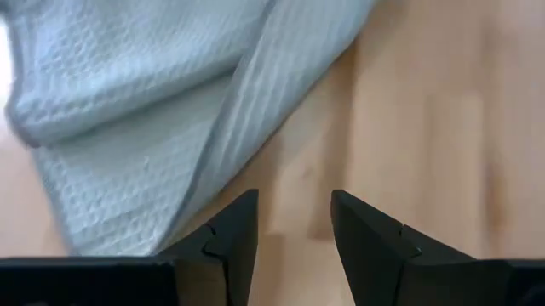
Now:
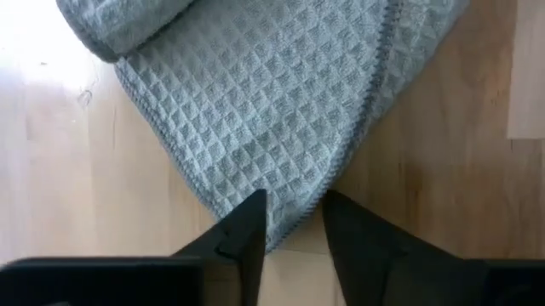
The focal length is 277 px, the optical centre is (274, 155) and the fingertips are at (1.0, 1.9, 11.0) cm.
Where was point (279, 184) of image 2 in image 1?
[131, 246]
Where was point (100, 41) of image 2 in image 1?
[23, 128]
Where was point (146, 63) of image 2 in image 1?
[63, 159]
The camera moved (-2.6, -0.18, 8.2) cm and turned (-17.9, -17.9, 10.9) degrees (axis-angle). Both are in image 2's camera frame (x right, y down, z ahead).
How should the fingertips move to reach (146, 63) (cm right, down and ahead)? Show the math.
Match in image 1: (63, 159)
Lens distortion: too large to triangulate
Estimated depth ≈ 11.5 cm
Right of the camera = (x - centre x) * depth / focal length = (146 - 274) * 11.5 / 277 = -5.3 cm
Down from the camera = (y - centre y) * depth / focal length = (63 - 155) * 11.5 / 277 = -3.8 cm
Offset = (right, down, depth) - fingertips = (-5.3, -3.8, 11.5) - (1.0, 1.9, 11.0) = (-6.3, -5.7, 0.5) cm
Would the fingertips close on that exact spot? no
